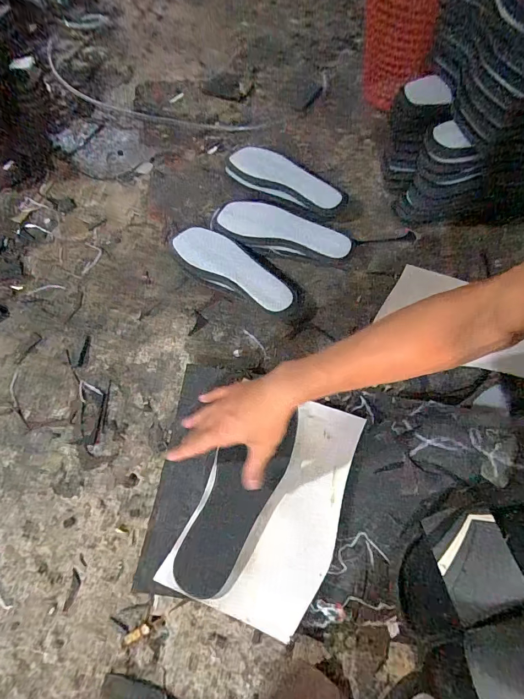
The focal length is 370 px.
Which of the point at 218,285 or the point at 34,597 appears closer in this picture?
the point at 34,597

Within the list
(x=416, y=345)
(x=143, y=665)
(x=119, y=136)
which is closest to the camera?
(x=416, y=345)

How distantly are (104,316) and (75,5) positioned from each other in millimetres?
872

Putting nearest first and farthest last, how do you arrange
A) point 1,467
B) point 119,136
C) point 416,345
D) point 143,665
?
point 416,345 < point 143,665 < point 1,467 < point 119,136

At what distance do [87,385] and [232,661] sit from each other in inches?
15.99

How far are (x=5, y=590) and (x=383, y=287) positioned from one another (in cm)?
68.5

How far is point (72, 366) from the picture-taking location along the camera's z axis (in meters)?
0.584

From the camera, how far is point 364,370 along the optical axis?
1.266 feet

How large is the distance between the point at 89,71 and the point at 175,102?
26.0 cm

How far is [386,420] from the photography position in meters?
0.518

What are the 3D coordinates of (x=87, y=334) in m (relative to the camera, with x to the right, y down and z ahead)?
(-0.285, -0.025, 0.610)

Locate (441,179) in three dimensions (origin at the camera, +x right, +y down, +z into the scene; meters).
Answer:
(0.281, -0.266, 0.583)

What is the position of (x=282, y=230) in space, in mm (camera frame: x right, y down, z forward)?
(36, -206, 647)

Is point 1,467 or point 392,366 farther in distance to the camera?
point 1,467

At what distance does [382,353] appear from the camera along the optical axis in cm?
37.8

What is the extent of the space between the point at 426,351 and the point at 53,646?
21.31 inches

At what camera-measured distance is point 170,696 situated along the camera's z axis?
16.31 inches

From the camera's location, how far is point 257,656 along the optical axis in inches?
16.78

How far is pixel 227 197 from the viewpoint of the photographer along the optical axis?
71.6cm

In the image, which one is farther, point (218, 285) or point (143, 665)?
point (218, 285)

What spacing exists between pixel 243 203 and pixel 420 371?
44.6 cm

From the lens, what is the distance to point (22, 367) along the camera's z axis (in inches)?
22.90

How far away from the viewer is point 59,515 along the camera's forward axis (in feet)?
1.631
